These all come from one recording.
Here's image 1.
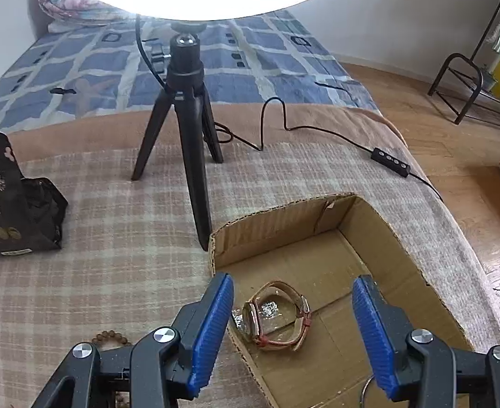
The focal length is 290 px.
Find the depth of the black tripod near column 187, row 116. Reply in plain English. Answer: In this image, the depth of the black tripod near column 187, row 116 is roughly 236 millimetres.
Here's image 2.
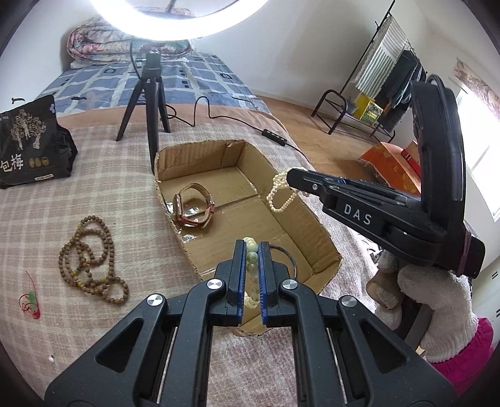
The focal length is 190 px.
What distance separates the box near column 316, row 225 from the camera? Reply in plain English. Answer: From the viewpoint of this photo, the box near column 316, row 225 is 265 millimetres away.
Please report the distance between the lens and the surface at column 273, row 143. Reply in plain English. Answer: In this image, the depth of the surface at column 273, row 143 is roughly 482 millimetres.
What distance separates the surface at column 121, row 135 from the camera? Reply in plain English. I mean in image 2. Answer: In camera coordinates, the surface at column 121, row 135 has a depth of 316 millimetres.
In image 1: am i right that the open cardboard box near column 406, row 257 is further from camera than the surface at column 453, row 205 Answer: no
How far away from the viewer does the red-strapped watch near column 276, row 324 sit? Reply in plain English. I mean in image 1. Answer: Measured from the camera, the red-strapped watch near column 276, row 324 is 247 millimetres away.
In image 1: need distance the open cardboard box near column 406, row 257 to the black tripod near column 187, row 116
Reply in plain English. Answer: Taking depth into account, the open cardboard box near column 406, row 257 and the black tripod near column 187, row 116 are 241 millimetres apart.
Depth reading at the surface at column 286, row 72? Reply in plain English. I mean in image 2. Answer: The camera is separated from the surface at column 286, row 72 by 1569 millimetres.
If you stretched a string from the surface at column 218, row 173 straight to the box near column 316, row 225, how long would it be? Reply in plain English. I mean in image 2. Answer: The actual distance between the surface at column 218, row 173 and the box near column 316, row 225 is close to 189 millimetres.
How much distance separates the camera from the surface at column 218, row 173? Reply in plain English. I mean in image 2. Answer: The range from the camera to the surface at column 218, row 173 is 340 millimetres.
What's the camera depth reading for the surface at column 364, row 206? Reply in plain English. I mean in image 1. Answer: In camera coordinates, the surface at column 364, row 206 has a depth of 284 millimetres.
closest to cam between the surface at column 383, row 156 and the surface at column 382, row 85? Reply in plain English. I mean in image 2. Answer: Between the surface at column 382, row 85 and the surface at column 383, row 156, the nearer to the camera turns out to be the surface at column 383, row 156.
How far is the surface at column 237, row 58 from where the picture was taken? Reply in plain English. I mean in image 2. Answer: Measured from the camera, the surface at column 237, row 58 is 1327 millimetres away.
